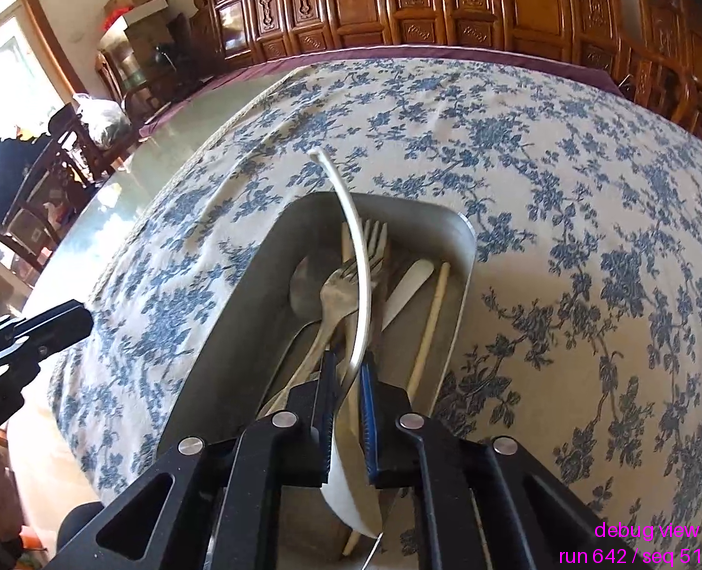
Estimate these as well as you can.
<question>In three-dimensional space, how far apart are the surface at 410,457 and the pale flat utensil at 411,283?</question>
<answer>13.8 cm</answer>
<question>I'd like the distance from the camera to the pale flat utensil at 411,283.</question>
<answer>19.6 cm</answer>
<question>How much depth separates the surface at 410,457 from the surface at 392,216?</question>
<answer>11.9 cm</answer>
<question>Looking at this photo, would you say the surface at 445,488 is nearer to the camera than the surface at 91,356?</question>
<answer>yep</answer>
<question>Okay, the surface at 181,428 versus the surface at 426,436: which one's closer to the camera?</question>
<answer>the surface at 426,436</answer>
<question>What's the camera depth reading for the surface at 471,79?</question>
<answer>37.2 cm</answer>
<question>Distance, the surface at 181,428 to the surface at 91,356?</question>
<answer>22.4 cm</answer>
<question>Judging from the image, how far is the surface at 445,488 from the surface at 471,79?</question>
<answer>52.0 cm</answer>
